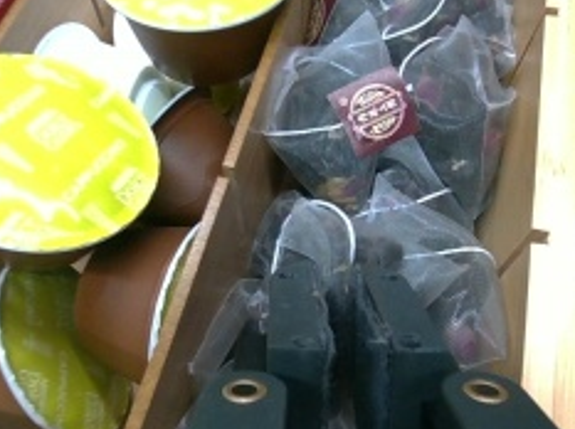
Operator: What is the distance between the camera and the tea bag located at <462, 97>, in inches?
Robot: Somewhere near 5.5 in.
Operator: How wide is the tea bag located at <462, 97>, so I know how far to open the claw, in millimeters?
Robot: Best guess: 30 mm.
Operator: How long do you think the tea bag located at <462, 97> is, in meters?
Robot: Best guess, 0.042 m.
